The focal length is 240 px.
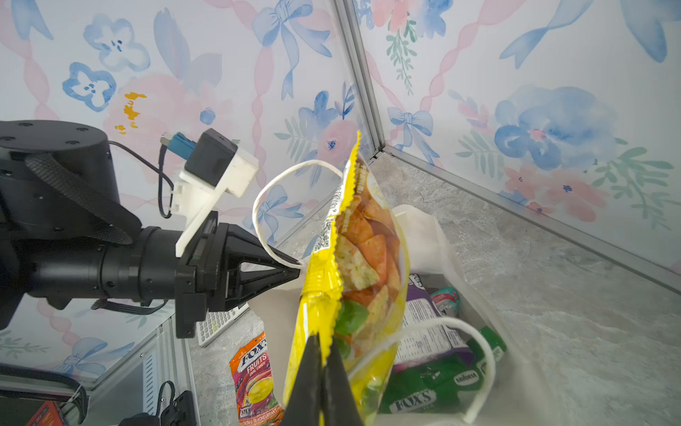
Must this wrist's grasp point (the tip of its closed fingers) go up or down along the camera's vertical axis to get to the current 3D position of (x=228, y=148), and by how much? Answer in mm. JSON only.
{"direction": "up", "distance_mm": 96}

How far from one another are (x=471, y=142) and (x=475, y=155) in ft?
0.097

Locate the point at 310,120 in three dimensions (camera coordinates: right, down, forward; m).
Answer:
(-0.040, -0.222, 0.612)

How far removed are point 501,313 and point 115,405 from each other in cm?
83.8

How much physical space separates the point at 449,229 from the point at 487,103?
225mm

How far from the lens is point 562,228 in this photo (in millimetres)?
425

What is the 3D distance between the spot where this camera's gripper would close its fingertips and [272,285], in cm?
15.5

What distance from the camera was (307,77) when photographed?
0.561 m

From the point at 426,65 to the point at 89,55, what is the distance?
1.843ft

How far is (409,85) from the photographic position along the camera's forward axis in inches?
20.88

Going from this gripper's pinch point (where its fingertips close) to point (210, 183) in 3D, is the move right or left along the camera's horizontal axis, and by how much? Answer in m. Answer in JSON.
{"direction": "left", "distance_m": 0.091}

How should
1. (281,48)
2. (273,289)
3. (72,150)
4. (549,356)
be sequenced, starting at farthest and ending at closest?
(281,48) > (549,356) > (273,289) > (72,150)

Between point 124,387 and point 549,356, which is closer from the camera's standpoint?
point 549,356

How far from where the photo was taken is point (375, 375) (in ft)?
0.323

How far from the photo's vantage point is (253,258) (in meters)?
0.220

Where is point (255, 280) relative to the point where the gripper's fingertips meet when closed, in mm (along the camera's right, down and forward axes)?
(-70, 11, 141)

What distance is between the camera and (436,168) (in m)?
0.603

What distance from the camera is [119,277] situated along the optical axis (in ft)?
0.603

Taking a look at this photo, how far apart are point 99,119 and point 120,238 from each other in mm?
339

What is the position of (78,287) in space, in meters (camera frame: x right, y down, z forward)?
(-0.186, 0.052, 0.179)

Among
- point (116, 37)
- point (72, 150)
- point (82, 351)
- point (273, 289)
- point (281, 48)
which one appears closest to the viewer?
point (72, 150)

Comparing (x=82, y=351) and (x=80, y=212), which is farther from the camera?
(x=82, y=351)

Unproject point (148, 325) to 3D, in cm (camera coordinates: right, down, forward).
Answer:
(-47.2, 27.9, 63.4)

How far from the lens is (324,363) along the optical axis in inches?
2.66

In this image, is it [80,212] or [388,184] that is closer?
[80,212]

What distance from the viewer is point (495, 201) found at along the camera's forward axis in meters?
0.492

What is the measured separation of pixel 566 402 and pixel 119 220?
1.716 ft
